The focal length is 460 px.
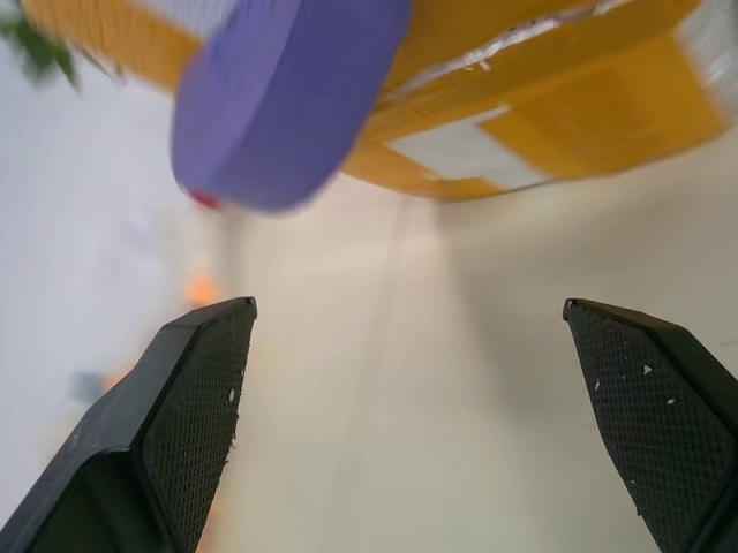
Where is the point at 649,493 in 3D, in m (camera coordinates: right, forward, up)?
(0.045, 0.073, -0.035)

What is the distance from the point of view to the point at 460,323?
8.06 inches

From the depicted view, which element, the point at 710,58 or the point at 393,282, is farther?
the point at 393,282

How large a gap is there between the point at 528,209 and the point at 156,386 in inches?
6.50

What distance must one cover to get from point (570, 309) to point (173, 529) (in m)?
0.085

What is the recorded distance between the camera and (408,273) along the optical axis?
0.760 feet

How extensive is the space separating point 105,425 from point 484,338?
0.520 feet

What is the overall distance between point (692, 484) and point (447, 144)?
0.115 m

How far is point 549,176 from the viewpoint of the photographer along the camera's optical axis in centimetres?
17.4

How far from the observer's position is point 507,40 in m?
0.098

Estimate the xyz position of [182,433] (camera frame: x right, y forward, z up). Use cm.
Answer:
(-2.7, 6.5, -2.2)

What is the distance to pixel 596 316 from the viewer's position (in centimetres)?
8.9

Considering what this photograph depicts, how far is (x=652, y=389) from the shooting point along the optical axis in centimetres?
7.3

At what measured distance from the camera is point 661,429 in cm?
7.0

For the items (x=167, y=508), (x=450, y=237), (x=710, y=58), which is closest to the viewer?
(x=167, y=508)

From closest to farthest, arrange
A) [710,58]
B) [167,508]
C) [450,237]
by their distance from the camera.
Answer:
1. [167,508]
2. [710,58]
3. [450,237]

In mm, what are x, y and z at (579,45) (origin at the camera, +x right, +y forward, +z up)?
(46, 98, 51)

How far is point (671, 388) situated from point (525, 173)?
0.385ft

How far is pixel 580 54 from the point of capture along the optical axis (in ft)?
0.332

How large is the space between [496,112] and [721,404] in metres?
0.093

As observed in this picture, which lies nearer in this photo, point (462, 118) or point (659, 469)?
point (659, 469)

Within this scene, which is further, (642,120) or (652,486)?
(642,120)

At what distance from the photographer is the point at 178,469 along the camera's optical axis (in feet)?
0.206
